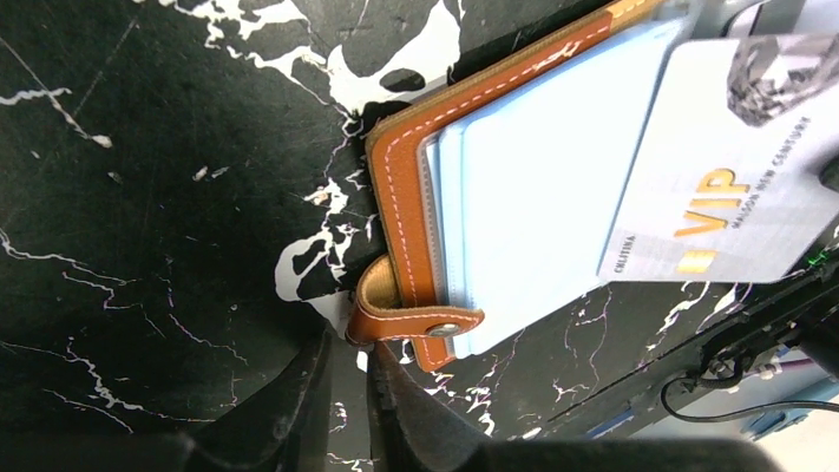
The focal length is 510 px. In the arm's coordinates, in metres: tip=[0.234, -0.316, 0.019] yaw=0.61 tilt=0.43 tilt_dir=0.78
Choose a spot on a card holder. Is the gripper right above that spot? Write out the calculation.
Card holder: pixel (399, 312)
Where the gripper would land: (346, 341)
Offset right in the picture ≈ 0.011 m
Offset up in the picture ≈ 0.018 m
Picture right, in the arm's axes = (cos(yaw), sin(yaw)) = (cos(0.61), sin(0.61)) = (0.820, 0.573)
Picture up, in the arm's axes = (-sin(yaw), cos(yaw)) = (-0.573, 0.820)
Move = offset right * picture right + offset up * picture up = 0.011 * (0.820, 0.573) + 0.018 * (-0.573, 0.820) = (-0.001, 0.021) m
New position = tip + move = (0.234, -0.316) + (-0.001, 0.021) = (0.233, -0.295) m
Length of the move = sqrt((-0.001)^2 + 0.021^2) = 0.021 m
Lined up (within 0.02 m)? 0.021 >= 0.02, so no
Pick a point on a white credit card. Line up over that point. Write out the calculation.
White credit card: pixel (726, 210)
Where the gripper would land: (346, 341)
Offset right in the picture ≈ 0.104 m
Offset up in the picture ≈ 0.034 m
Picture right, in the arm's axes = (cos(yaw), sin(yaw)) = (cos(0.61), sin(0.61)) = (0.820, 0.573)
Picture up, in the arm's axes = (-sin(yaw), cos(yaw)) = (-0.573, 0.820)
Move = offset right * picture right + offset up * picture up = 0.104 * (0.820, 0.573) + 0.034 * (-0.573, 0.820) = (0.066, 0.087) m
New position = tip + move = (0.234, -0.316) + (0.066, 0.087) = (0.300, -0.229) m
Length of the move = sqrt(0.066^2 + 0.087^2) = 0.109 m
Lined up before moving (within 0.02 m)? 0.109 >= 0.02, so no
